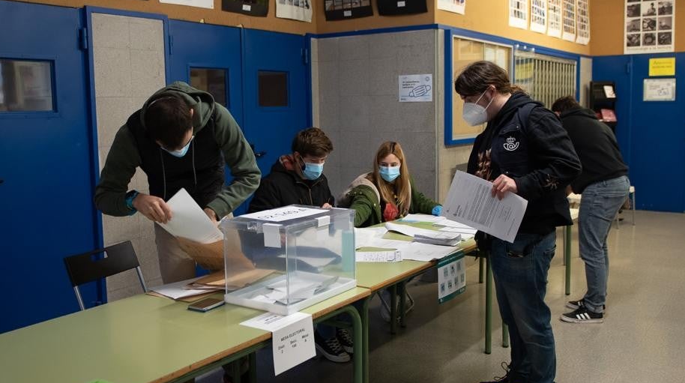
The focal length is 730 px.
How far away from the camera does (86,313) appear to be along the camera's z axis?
8.04ft

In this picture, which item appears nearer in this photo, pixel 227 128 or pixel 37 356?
pixel 37 356

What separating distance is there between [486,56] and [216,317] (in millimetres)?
4394

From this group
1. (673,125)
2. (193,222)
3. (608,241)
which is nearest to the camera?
(193,222)

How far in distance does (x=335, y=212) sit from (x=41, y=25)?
2050 mm

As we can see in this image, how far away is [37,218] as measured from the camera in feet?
12.3

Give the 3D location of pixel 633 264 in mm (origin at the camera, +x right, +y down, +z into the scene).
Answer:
(2366, 600, 6009)

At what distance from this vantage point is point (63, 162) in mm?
3869

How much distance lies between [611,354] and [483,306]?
1087mm

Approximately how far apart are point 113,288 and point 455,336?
2003 mm

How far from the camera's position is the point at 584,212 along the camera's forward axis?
4.34 meters

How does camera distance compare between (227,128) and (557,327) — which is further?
(557,327)

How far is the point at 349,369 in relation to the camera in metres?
3.71

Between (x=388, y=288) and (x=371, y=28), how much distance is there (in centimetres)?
222

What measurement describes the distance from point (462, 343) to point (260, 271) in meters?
1.87

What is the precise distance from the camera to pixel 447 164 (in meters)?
5.64

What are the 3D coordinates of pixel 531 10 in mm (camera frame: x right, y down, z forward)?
(1819, -1737, 7172)

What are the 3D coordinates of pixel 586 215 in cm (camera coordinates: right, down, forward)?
(143, 14, 433)

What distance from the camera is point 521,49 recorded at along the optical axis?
685cm

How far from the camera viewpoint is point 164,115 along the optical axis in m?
2.52

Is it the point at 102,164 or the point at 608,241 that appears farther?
the point at 608,241

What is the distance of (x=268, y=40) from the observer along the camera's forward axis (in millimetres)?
5219

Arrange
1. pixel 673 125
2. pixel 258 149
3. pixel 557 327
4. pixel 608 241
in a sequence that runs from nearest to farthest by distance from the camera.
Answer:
1. pixel 557 327
2. pixel 258 149
3. pixel 608 241
4. pixel 673 125
